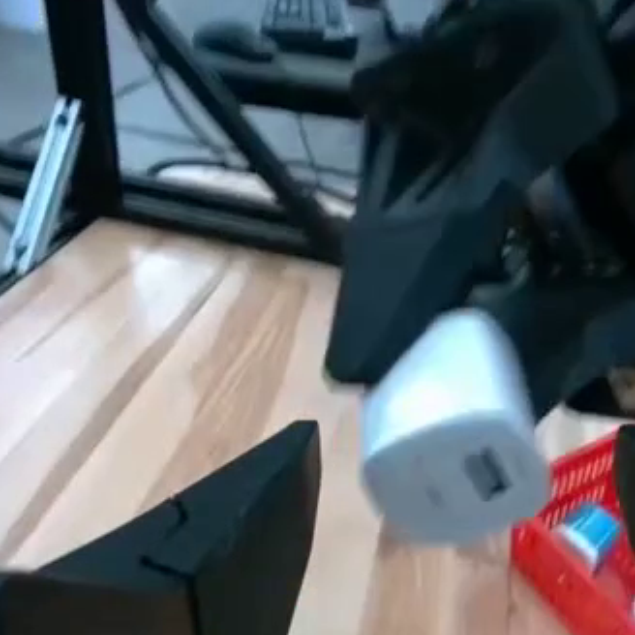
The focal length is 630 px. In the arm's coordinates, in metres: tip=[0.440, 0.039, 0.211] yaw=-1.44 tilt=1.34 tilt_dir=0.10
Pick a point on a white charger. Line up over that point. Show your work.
White charger: pixel (450, 440)
Where the gripper would land: (471, 448)
Offset right in the picture ≈ -0.005 m
Offset up in the picture ≈ -0.008 m
Picture right, in the arm's axes = (cos(yaw), sin(yaw)) = (cos(-1.44), sin(-1.44)) = (0.130, -0.991)
Picture up, in the arm's axes = (-sin(yaw), cos(yaw)) = (0.991, 0.130)
Move = offset right × picture right + offset up × picture up = -0.005 × (0.130, -0.991) + (-0.008) × (0.991, 0.130) = (-0.009, 0.004) m
Goal = tip + move = (0.440, 0.039) + (-0.009, 0.004) = (0.431, 0.043) m
Distance to move = √((-0.009)² + 0.004²) = 0.010 m
Lined up before moving (within 0.02 m)? 0.010 < 0.02, so yes
